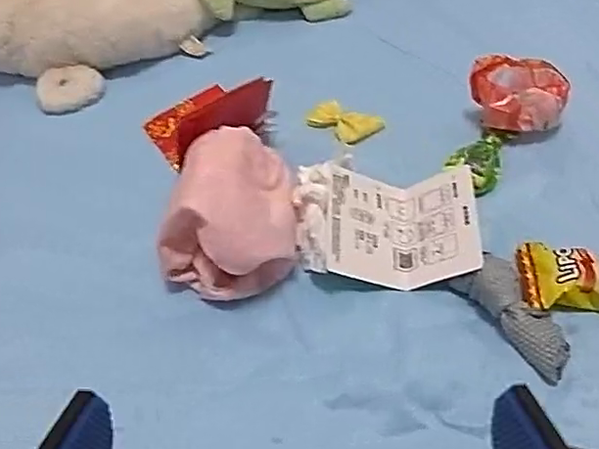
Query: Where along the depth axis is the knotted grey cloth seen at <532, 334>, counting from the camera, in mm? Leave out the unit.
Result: 377
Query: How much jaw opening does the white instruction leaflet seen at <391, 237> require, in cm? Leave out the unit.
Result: 10.7
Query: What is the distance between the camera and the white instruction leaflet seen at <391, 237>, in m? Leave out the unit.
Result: 0.446
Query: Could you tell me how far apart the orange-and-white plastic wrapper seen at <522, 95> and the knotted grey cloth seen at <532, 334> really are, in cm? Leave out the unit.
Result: 22.1
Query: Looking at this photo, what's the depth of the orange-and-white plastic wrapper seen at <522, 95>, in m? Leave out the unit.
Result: 0.487
